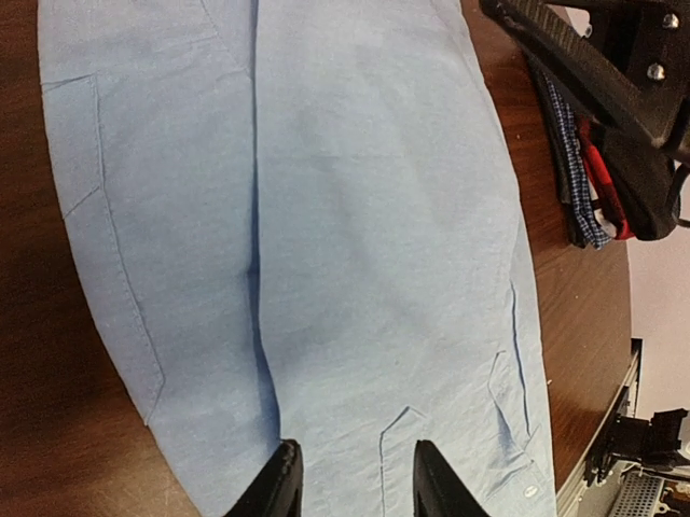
range to the point at (352, 353) (cm): 15.4
lens-to-point at (315, 484) distance (cm): 14.5
the point at (60, 297) z distance from camera (cm): 9.8
distance the point at (315, 484) to the point at (352, 353) (cm): 6.4
range to the point at (312, 182) (cm): 14.0
the point at (597, 223) depth beyond the point at (217, 28) (cm): 17.6
distance camera to the point at (566, 471) (cm): 34.5
